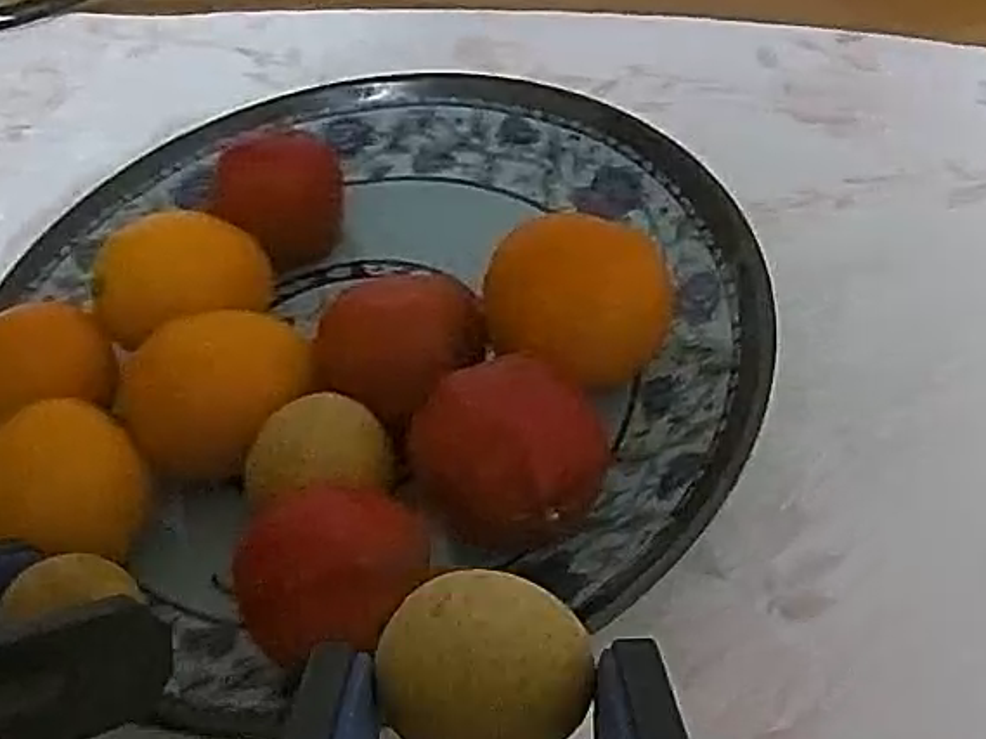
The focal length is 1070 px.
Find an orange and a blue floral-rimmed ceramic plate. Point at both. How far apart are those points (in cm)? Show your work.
Orange: at (165, 262), depth ≈ 20.4 cm
Blue floral-rimmed ceramic plate: at (454, 160), depth ≈ 25.7 cm
Offset across the image ≈ 6.4 cm
Depth offset = 25.7 - 20.4 = 5.3 cm
Straight-line distance = sqrt(offset across the image^2 + depth offset^2) = sqrt(6.4^2 + 5.3^2) = 8.3 cm
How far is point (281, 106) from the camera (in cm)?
26.5
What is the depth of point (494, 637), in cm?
11.6
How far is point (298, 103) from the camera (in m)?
0.265
